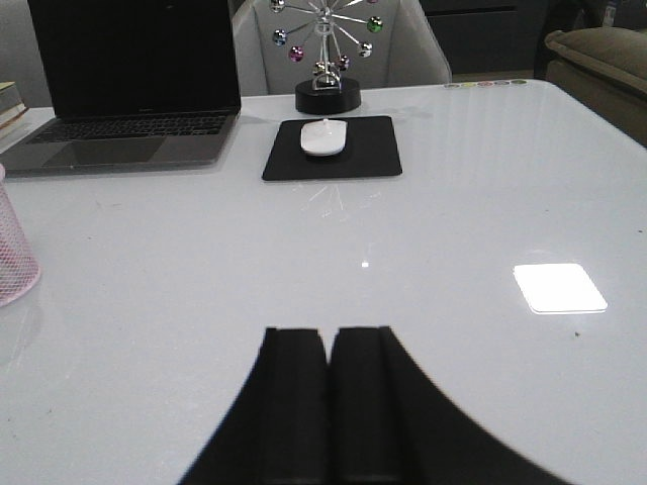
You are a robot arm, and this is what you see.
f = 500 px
### Based on this photo, what's the distance between the point at (205, 90) and the point at (305, 282)? (Unit: mm) Number only.
490

### Is the point at (620, 438) more than 500mm from where the picture was taken? Write 1 for yes and 0 for no.
0

### Distance between the point at (538, 360) and the point at (482, 124) please
(Unit: mm) Number only.
439

### what depth is the point at (219, 33) at
(Unit: mm) Number only.
754

### How far is the point at (538, 360) from me, looking through this camera? (Unit: mm) Number only.
324

